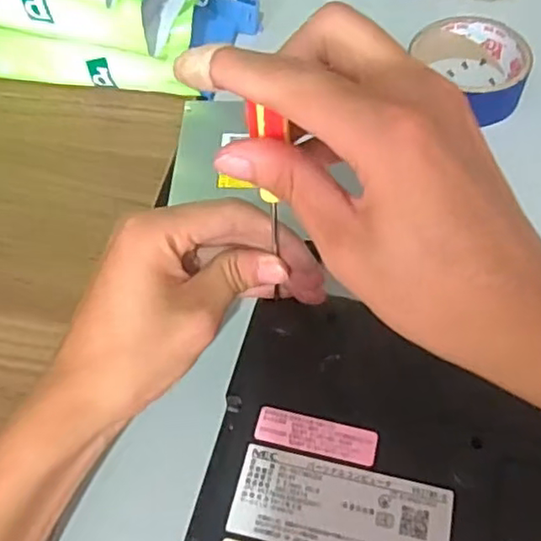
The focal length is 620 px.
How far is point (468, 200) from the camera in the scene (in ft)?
0.61

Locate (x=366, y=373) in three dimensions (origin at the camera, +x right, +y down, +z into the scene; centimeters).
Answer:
(4.8, 5.1, 30.9)

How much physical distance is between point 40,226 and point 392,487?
27.5cm

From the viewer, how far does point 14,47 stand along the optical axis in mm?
473

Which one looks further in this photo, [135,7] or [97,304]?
[135,7]

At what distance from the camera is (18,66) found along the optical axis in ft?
1.59

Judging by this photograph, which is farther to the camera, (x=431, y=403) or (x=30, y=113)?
(x=30, y=113)

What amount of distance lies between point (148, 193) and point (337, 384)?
0.20m

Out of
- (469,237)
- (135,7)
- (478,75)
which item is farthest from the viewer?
(478,75)

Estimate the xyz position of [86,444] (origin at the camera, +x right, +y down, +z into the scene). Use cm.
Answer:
(-7.8, 7.4, 27.4)

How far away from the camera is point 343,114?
0.19 m

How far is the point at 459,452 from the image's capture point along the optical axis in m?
0.29

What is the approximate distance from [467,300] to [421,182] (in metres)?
0.04

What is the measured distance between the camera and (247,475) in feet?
0.94

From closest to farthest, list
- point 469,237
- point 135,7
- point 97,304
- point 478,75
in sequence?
point 469,237
point 97,304
point 135,7
point 478,75

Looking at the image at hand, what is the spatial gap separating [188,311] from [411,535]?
5.43 inches

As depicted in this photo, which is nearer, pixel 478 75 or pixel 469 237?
pixel 469 237

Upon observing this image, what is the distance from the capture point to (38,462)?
26.3cm

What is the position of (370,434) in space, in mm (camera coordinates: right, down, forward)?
(48, 77, 294)

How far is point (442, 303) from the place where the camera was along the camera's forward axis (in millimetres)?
197

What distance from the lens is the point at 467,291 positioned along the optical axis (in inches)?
7.57

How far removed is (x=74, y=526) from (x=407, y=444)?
16.6 cm

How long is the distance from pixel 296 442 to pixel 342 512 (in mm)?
37
